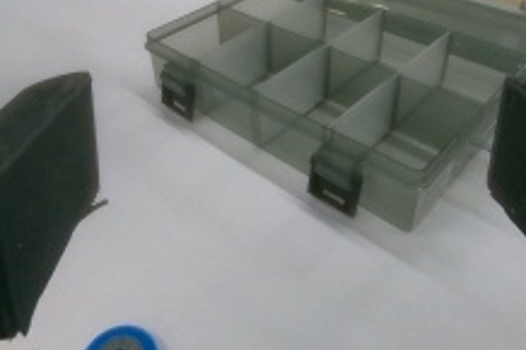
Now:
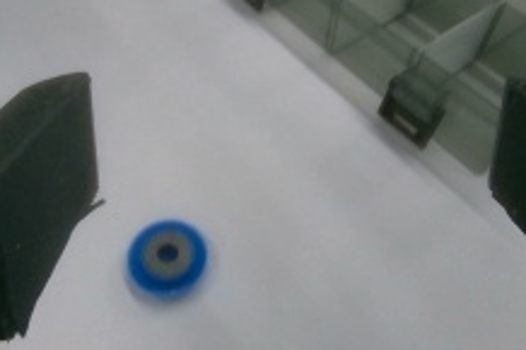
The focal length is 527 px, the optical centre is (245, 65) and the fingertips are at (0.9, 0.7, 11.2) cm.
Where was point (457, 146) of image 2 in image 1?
[383, 209]
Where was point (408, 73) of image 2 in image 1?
[324, 149]
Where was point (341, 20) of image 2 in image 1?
[262, 115]
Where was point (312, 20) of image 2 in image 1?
[240, 120]
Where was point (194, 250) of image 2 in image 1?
out of view
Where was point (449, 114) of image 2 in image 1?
[369, 180]
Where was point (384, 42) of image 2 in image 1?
[305, 128]
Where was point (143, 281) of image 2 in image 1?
out of view
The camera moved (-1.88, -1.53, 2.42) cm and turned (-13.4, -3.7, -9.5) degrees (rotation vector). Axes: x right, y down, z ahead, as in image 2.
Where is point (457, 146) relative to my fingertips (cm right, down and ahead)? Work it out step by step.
Same point in image 1: (383, 209)
Lens distortion: small
Corrected for the turn = (383, 209) rotated by (13.4, 3.7, 9.5) degrees = (398, 107)
Shift in x = 398 - 457 = -59 px
Pixels from centre = 398 - 245 = 153 px
Depth = (focal length × move right - pixels from centre × move ahead) / shift = (527 × (-1.88) - 153 × 2.42) / (-59) = (-990.76 - 370.26) / (-59) = -1361.02 / (-59) = 23.1 cm
Right of the camera = (x - centre x) × depth / focal length = (457 - 245) × 23.1 / 527 = 9.3 cm
Down from the camera = (y - centre y) × depth / focal length = (146 - 65) × 23.1 / 527 = 3.6 cm
From the fingertips = (right, down, depth) - fingertips = (9.3, 3.6, 23.1) - (0.9, 0.7, 11.2) = (8.4, 2.9, 11.9) cm
Between the fingers? no
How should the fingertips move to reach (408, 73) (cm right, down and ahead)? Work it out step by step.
Same point in image 1: (324, 149)
Lens distortion: small
Corrected for the turn = (324, 149) rotated by (13.4, 3.7, 9.5) degrees = (353, 40)
Shift in x = 353 - 408 = -55 px
Pixels from centre = 353 - 245 = 108 px
Depth = (focal length × move right - pixels from centre × move ahead) / shift = (527 × (-1.88) - 108 × 2.42) / (-55) = (-990.76 - 261.36) / (-55) = -1252.12 / (-55) = 22.8 cm
Right of the camera = (x - centre x) × depth / focal length = (408 - 245) × 22.8 / 527 = 7.1 cm
Down from the camera = (y - centre y) × depth / focal length = (73 - 65) × 22.8 / 527 = 0.3 cm
From the fingertips = (right, down, depth) - fingertips = (7.1, 0.3, 22.8) - (0.9, 0.7, 11.2) = (6.2, -0.4, 11.6) cm
Between the fingers? no
